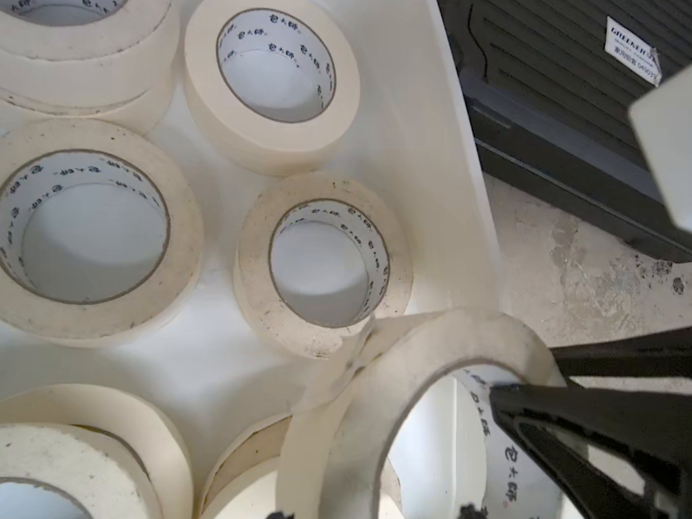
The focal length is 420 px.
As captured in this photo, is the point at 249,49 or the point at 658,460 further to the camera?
the point at 249,49

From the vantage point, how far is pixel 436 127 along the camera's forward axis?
28.9cm

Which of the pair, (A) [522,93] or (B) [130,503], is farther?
(A) [522,93]

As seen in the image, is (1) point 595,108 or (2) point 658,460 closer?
(2) point 658,460

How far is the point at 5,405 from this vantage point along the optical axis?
204 millimetres

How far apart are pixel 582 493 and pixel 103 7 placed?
0.37 metres

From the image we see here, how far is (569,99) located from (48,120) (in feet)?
1.15

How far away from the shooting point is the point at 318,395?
12.8 centimetres

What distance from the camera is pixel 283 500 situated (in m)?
0.13

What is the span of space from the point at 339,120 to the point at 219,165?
8.8cm

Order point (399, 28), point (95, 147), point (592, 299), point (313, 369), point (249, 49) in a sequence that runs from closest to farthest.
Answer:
point (95, 147) → point (313, 369) → point (399, 28) → point (249, 49) → point (592, 299)

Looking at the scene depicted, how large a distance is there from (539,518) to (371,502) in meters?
0.09

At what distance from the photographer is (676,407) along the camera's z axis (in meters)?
0.10

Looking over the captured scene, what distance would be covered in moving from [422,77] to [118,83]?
18.4 centimetres

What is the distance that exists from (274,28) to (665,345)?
309 millimetres

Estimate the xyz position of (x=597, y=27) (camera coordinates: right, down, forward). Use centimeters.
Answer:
(22.2, -19.0, 37.3)

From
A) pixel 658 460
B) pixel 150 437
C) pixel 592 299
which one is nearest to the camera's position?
pixel 658 460

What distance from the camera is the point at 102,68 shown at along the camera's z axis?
23.1cm

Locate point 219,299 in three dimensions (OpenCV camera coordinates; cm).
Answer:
(-8.1, 2.5, 28.2)

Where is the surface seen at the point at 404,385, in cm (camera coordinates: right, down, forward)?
(1.7, 3.5, 12.0)

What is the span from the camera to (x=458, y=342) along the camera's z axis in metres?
0.13

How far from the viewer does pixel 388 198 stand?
1.110ft

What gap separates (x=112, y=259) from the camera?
0.884 ft
